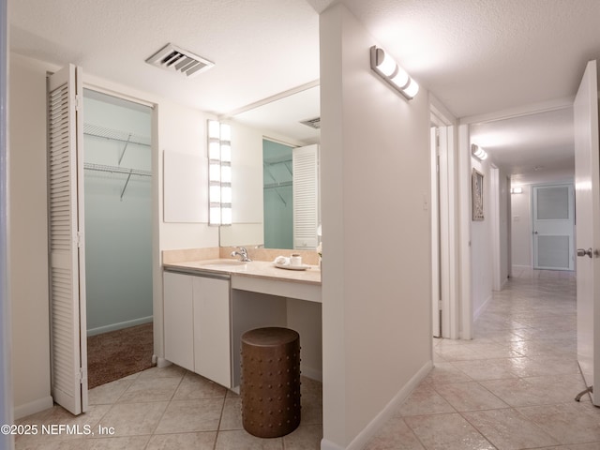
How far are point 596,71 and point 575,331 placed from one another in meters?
2.65

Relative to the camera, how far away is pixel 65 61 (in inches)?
84.2

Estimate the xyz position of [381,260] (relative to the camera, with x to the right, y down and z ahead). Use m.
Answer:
(0.44, 0.19, 1.85)

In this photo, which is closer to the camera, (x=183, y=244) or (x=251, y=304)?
(x=251, y=304)

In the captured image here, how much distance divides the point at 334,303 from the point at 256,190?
5.38 ft

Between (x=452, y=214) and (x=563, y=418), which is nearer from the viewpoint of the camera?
(x=563, y=418)

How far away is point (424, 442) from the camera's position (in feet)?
5.55

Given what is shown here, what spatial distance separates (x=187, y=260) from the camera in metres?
2.86

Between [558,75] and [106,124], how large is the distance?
13.2ft

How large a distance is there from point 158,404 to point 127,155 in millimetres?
2686

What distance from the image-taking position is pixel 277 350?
1.76 metres

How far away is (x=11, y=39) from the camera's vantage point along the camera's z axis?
6.18ft

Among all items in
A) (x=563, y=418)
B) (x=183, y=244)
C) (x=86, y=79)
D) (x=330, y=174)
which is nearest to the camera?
(x=330, y=174)

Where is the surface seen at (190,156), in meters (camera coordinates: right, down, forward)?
(-0.94, -0.59, 2.89)

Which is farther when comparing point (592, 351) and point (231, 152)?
point (231, 152)

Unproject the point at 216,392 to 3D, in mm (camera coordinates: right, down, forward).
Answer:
(-558, 1113, 2240)

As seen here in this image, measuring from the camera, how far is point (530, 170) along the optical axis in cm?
621

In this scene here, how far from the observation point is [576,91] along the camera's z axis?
2.62 metres

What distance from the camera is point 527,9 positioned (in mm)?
1607

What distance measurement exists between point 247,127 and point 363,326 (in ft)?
6.88

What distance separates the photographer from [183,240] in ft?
9.33

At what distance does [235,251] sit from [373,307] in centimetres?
149

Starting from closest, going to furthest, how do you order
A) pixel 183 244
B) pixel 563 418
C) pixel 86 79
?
pixel 563 418, pixel 86 79, pixel 183 244
